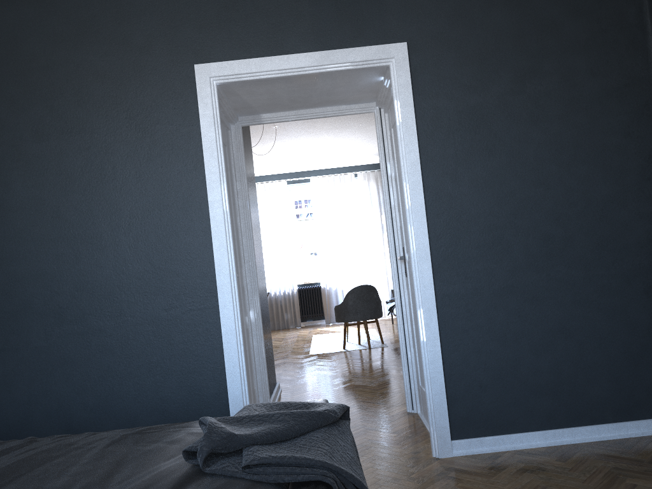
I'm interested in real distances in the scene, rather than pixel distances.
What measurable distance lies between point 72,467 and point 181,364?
1531 millimetres

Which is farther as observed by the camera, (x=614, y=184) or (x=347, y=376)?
(x=347, y=376)

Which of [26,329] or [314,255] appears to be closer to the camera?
[26,329]

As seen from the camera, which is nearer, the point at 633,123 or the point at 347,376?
the point at 633,123

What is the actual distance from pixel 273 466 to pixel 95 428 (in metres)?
2.03

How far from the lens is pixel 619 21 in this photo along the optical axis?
3.13 metres

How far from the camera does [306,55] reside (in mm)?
3099

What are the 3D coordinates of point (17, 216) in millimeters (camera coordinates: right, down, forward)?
(-1699, -206, 3109)

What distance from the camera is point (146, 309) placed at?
3.10 m

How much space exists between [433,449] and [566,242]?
135cm

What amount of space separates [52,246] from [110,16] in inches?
51.7

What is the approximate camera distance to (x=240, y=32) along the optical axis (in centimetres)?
313

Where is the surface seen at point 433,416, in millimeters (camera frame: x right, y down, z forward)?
(587, 888, 3073)

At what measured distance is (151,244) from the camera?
3.11 m

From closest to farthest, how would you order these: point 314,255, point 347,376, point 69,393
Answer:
point 69,393
point 347,376
point 314,255

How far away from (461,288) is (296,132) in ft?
17.3

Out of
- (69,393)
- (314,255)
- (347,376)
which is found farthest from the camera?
(314,255)

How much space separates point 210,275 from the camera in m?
3.10

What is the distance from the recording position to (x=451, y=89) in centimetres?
313

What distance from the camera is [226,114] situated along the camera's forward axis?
3.75 m

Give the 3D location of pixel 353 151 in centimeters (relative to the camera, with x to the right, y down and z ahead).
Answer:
(46, -175, 967)

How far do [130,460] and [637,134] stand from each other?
3.01 m

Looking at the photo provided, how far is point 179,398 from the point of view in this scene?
3088mm
